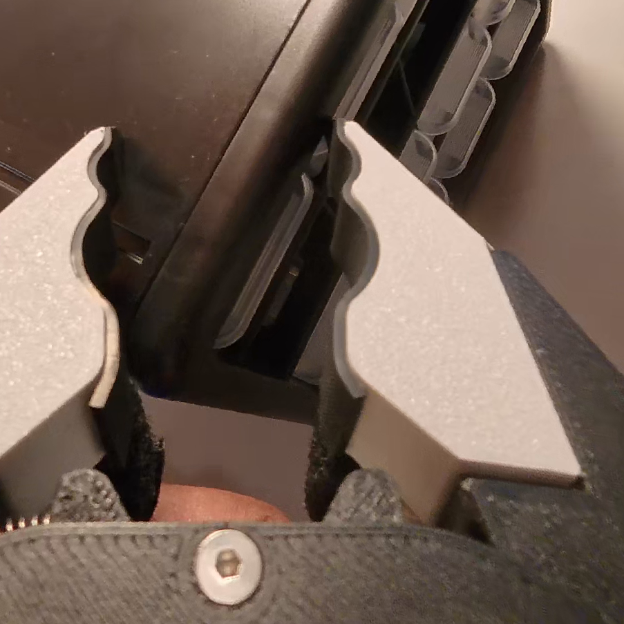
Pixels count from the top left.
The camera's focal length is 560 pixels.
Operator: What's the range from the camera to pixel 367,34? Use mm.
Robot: 135 mm
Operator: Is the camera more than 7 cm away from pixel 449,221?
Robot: Yep
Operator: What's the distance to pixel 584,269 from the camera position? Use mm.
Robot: 310 mm
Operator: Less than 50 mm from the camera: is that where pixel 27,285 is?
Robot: Nope
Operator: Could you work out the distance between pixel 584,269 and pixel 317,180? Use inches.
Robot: 8.3 in
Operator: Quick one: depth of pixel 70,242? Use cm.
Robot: 8.9 cm
